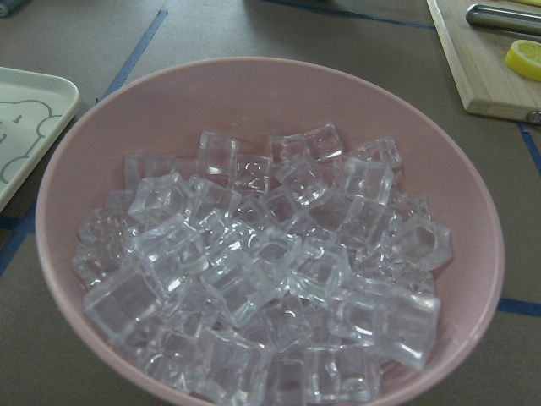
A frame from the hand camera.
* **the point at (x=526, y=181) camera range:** 0.34 meters
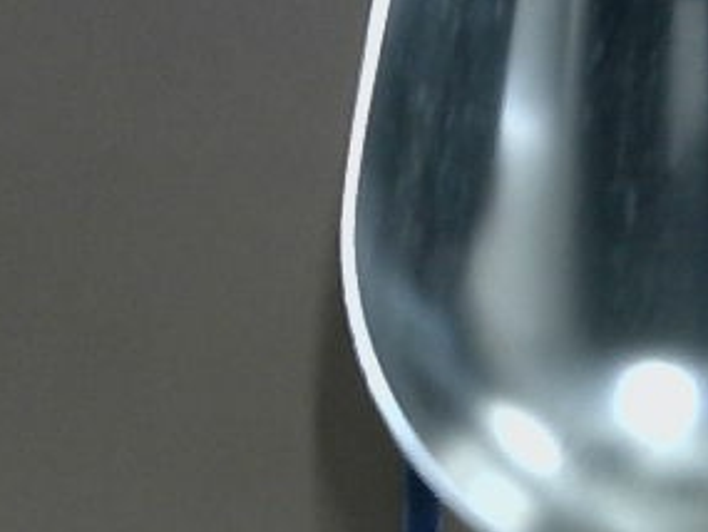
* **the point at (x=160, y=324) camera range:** 0.20 meters
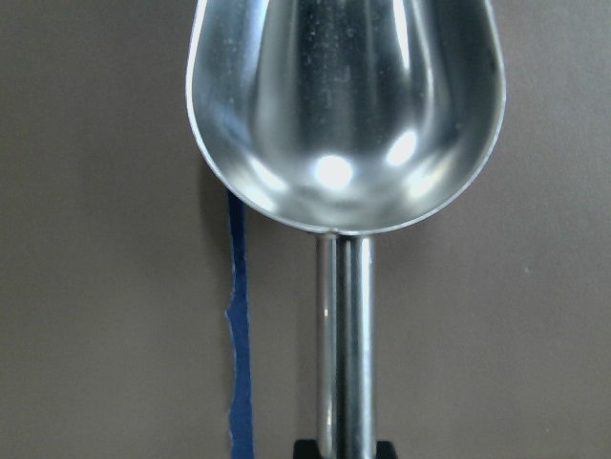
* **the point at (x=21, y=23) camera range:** 0.17 meters
